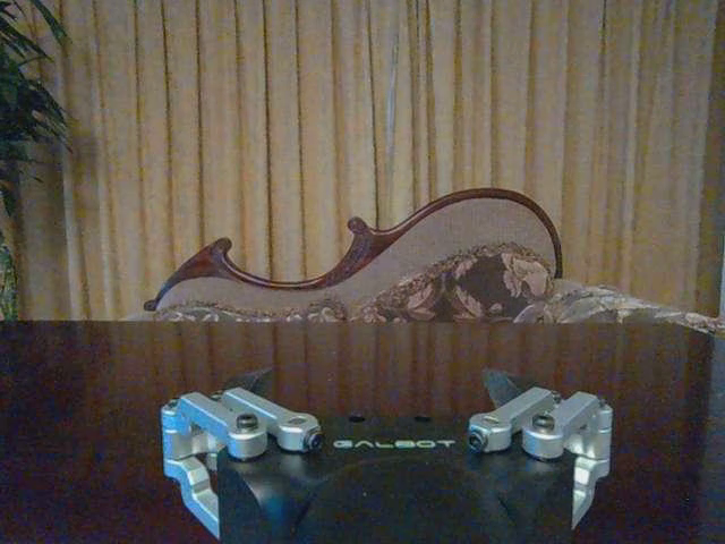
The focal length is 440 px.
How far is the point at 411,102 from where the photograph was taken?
87.19 inches

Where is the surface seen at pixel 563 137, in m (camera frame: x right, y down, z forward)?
(1.033, -0.692, 2.207)

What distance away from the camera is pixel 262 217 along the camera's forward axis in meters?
2.322

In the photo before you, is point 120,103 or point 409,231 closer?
point 409,231

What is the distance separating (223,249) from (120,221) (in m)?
0.923

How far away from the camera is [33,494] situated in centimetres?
24.8

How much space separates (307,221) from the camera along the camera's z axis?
91.46 inches

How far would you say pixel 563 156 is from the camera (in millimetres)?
2218

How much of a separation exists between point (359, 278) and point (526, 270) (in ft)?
2.082

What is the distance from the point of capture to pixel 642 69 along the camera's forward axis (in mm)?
2152

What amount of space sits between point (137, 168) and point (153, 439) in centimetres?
238.1

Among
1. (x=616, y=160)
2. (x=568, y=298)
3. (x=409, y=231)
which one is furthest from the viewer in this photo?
(x=616, y=160)

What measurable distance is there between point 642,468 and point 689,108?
2564 mm

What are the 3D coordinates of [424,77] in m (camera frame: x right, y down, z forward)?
(0.335, -0.995, 2.216)

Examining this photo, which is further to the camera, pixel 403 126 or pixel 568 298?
pixel 403 126

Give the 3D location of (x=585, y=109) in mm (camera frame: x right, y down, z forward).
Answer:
(1135, -830, 2193)

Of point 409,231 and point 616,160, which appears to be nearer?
point 409,231

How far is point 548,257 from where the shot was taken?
1713 mm

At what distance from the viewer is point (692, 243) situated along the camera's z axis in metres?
2.208

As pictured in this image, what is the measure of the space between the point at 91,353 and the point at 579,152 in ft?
7.661

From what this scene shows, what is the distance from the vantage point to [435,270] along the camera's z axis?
153.2 centimetres

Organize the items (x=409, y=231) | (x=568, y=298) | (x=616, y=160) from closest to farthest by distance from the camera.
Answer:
(x=568, y=298) < (x=409, y=231) < (x=616, y=160)

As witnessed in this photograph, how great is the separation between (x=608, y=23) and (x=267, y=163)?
1.824 meters
